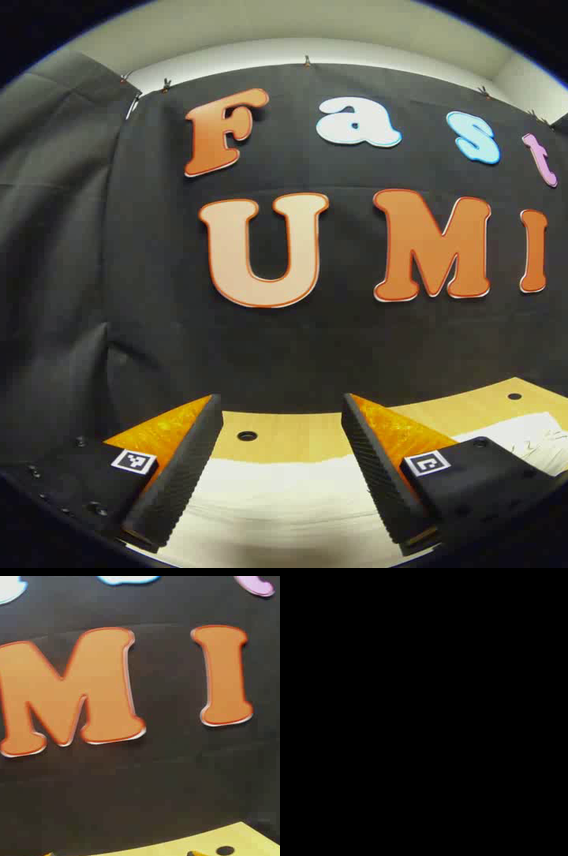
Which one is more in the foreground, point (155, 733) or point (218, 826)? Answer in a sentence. Between point (155, 733) and point (218, 826), the one more in the foreground is point (155, 733).
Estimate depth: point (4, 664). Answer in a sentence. The camera is separated from point (4, 664) by 513 mm.
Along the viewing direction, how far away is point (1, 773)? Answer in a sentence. The distance from the camera to point (1, 773) is 540 mm.
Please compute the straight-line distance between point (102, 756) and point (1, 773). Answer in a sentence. In the real scene, point (102, 756) and point (1, 773) are separated by 272 mm, point to point.
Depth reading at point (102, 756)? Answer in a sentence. The camera sees point (102, 756) at a depth of 597 mm.
